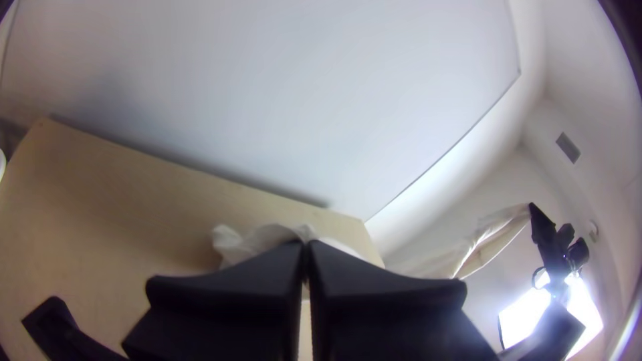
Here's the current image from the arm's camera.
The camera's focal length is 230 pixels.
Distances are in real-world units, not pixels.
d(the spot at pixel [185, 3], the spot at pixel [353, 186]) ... 0.91 metres
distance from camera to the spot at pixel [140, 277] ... 0.29 metres
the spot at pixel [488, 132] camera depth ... 1.05 metres
